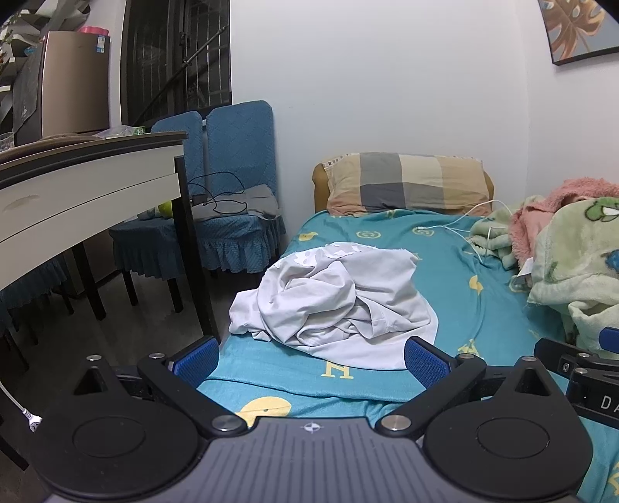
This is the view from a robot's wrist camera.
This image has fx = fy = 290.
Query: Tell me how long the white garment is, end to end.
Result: My estimate is 13.4 inches.
